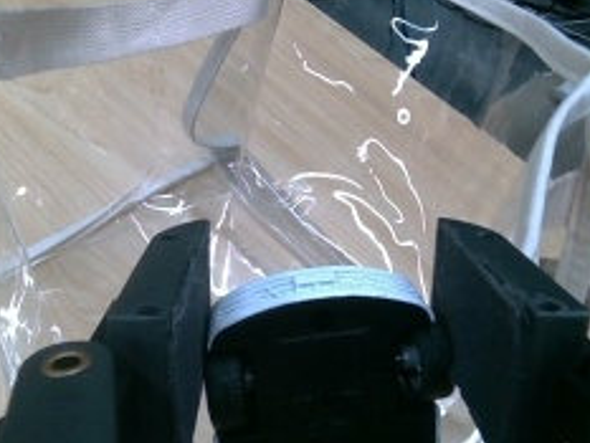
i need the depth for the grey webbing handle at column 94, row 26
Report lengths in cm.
23.4 cm

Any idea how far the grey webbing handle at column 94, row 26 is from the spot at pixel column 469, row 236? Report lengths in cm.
20.2 cm

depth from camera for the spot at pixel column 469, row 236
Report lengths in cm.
9.3 cm

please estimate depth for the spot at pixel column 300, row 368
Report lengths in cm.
9.0 cm

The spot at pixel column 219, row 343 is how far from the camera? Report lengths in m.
0.090 m

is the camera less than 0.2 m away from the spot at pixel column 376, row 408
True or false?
true

